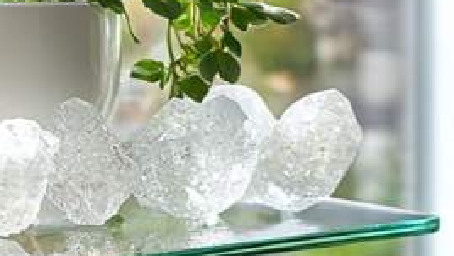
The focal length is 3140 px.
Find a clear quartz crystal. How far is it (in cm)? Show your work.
Pixel: (195, 158)
Edge pixels: (141, 204), (244, 112)
Size in pixels = √((244 − 141)² + (204 − 112)²) = 138 px
Real size ≈ 4.8 cm
Distance from the camera = focal length × real size ÷ size in pixels = 3140 × 4.8 ÷ 138 = 109.2 cm
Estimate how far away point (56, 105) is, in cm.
107.5
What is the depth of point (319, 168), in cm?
112.8
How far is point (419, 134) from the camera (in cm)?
138.4
